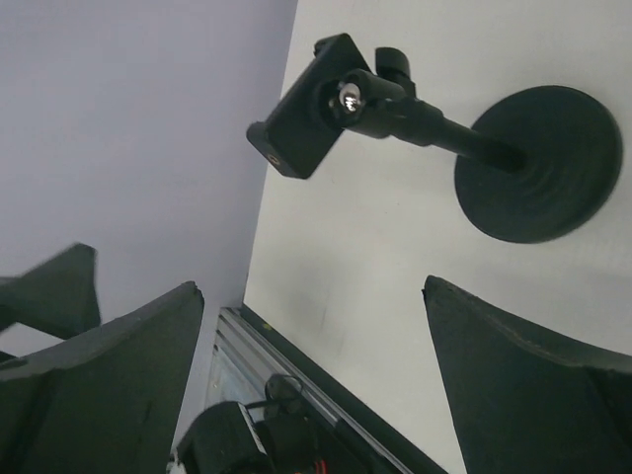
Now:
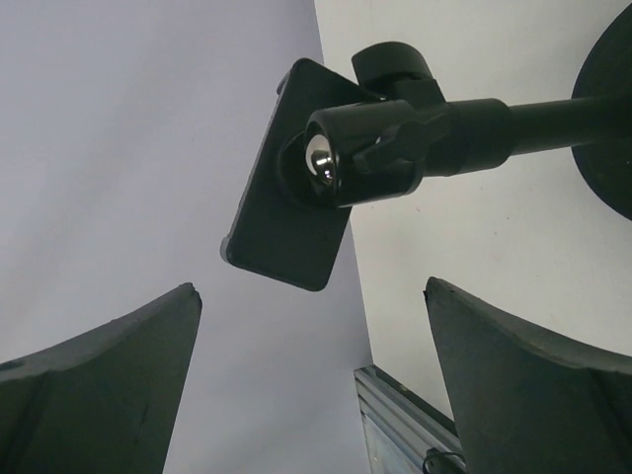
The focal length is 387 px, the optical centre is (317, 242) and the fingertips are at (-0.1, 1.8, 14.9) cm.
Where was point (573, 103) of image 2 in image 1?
[471, 131]
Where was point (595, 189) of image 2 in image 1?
[459, 196]
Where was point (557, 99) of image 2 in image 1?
[464, 125]
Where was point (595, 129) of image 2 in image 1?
[478, 150]
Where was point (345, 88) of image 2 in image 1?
[362, 64]
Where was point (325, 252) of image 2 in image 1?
[317, 156]
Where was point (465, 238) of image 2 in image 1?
[365, 208]
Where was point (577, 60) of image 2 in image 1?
[478, 112]
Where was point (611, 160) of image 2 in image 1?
[474, 180]
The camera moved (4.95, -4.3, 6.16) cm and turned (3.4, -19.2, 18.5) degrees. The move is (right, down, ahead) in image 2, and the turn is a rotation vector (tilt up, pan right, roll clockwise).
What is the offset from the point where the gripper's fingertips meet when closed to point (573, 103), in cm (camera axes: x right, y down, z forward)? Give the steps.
In image 1: (471, 131)
Lens distortion: small
Without the rotation = (471, 131) rotated by (-3.4, 19.2, -18.5) degrees = (591, 62)
Disparity in y = 62 - 103 = -41 px
Pixels from centre = 62 - 242 = -180 px
Depth = (focal length × move down - pixels from centre × move ahead) / disparity = (387 × (-4.3) - (-180) × 6.16) / (-41) = (-1664.1 - (-1108.8)) / (-41) = -555.3 / (-41) = 13.5 cm
Right of the camera ≈ 9.1 cm
Down from the camera ≈ -4.9 cm
From the fingertips = (right, down, depth) - fingertips = (9.1, -4.9, 13.5) - (-0.1, 1.8, 14.9) = (9.2, -6.7, -1.4) cm
Would closing now pinch that exact spot? no
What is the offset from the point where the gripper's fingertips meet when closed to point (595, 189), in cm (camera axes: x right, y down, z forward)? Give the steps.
In image 1: (459, 196)
Lens distortion: small
Without the rotation = (459, 196) rotated by (-3.4, 19.2, -18.5) degrees = (604, 138)
Disparity in y = 138 - 189 = -51 px
Pixels from centre = 138 - 242 = -104 px
Depth = (focal length × move down - pixels from centre × move ahead) / disparity = (387 × (-4.3) - (-104) × 6.16) / (-51) = (-1664.1 - (-640.64)) / (-51) = -1023.46 / (-51) = 20.1 cm
Right of the camera ≈ 14.7 cm
Down from the camera ≈ -2.8 cm
From the fingertips = (right, down, depth) - fingertips = (14.7, -2.8, 20.1) - (-0.1, 1.8, 14.9) = (14.8, -4.6, 5.2) cm
Would closing now pinch that exact spot? no
